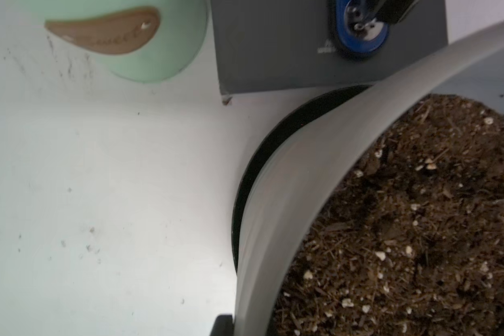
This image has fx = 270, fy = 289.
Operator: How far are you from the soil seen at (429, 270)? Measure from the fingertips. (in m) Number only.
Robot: 0.099
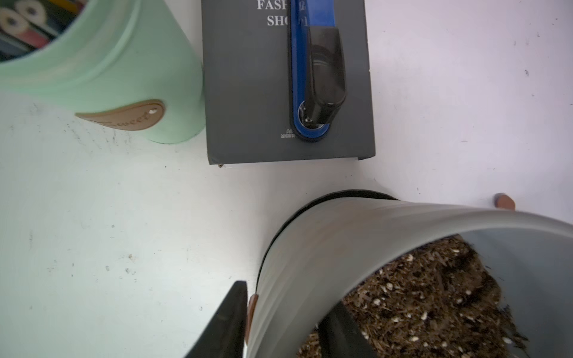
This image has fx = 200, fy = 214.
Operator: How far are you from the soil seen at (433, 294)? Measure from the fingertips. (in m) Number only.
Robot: 0.120
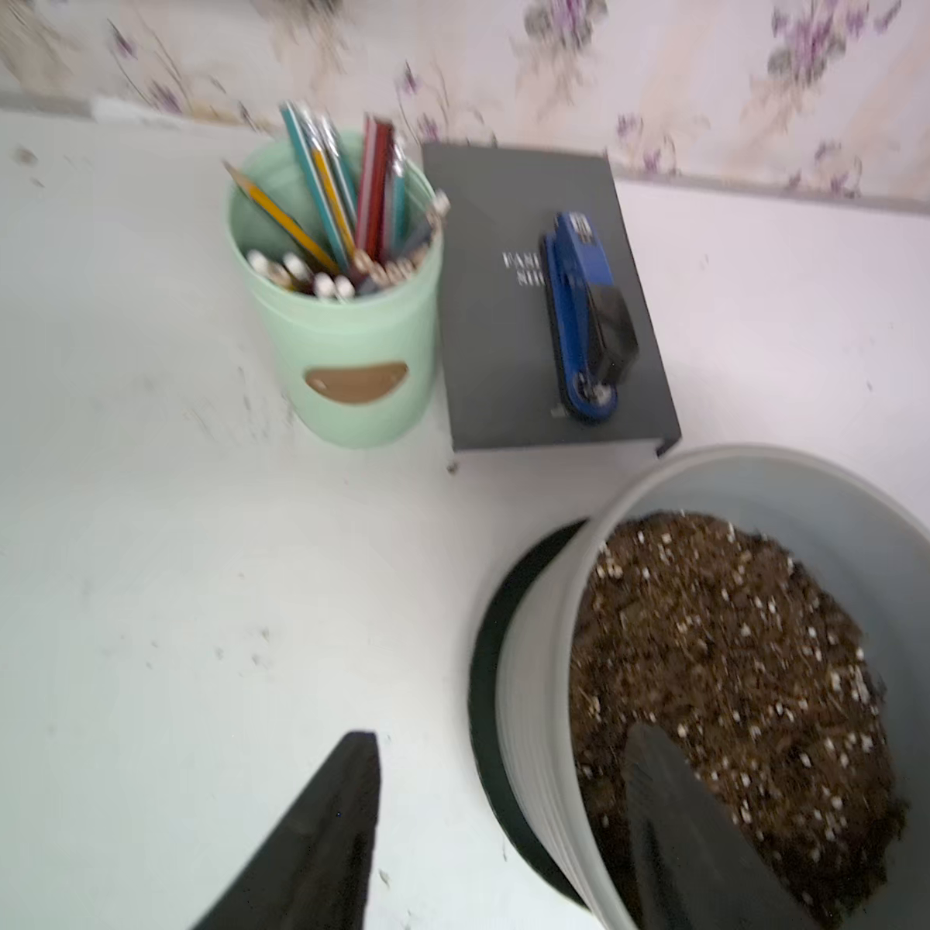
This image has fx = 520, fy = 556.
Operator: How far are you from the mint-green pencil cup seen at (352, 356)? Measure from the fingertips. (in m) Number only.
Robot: 0.223
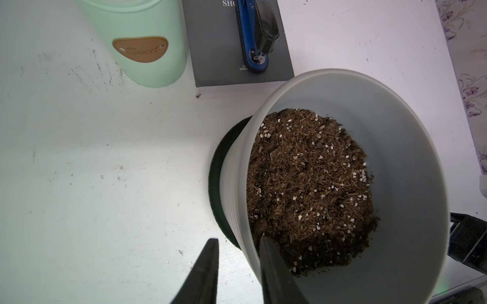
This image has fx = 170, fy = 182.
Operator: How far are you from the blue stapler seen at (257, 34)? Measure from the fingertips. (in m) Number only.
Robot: 0.247
